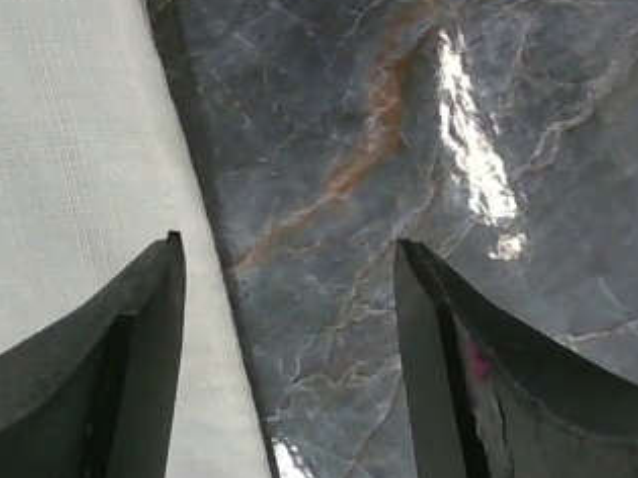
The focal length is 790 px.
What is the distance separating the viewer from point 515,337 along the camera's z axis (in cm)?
10.0

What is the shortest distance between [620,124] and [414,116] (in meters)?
0.043

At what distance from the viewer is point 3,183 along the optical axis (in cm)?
16.9

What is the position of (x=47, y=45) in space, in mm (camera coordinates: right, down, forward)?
(-54, -39, 153)

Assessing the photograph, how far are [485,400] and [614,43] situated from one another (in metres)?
0.099

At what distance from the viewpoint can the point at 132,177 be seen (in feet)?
0.552

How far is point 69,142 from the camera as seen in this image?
0.539 ft

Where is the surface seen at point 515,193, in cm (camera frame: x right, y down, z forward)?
(4.2, -1.0, 17.2)

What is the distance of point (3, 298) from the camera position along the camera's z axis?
0.603 ft

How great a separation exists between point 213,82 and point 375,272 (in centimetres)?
5.7

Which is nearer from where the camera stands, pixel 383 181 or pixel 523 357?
pixel 523 357

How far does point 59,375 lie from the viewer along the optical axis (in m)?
0.087

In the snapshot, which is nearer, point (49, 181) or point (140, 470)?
point (140, 470)

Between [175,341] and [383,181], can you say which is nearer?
[175,341]

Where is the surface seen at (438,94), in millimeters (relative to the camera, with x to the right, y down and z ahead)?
(24, -30, 160)

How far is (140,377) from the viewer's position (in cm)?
10.6

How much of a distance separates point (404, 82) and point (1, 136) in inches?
3.34

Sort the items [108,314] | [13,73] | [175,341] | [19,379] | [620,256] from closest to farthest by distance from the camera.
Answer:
[19,379] → [108,314] → [175,341] → [13,73] → [620,256]

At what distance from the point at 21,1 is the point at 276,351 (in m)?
0.097

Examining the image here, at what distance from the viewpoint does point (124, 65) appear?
15.6 cm

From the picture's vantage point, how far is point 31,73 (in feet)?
0.513

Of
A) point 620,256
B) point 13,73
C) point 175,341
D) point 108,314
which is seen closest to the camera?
point 108,314
